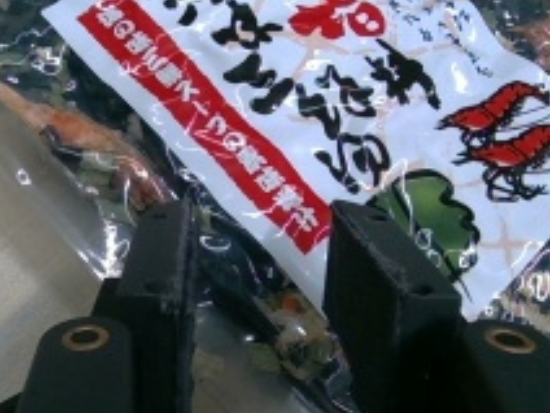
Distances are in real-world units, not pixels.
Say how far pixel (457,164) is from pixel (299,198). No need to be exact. around 4 centimeters
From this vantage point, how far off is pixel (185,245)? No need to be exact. around 8 centimeters
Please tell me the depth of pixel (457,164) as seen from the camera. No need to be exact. around 14 centimeters
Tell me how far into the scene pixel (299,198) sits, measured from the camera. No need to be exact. around 12 centimeters
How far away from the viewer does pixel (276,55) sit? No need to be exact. around 14 centimeters
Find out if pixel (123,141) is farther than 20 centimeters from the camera nope
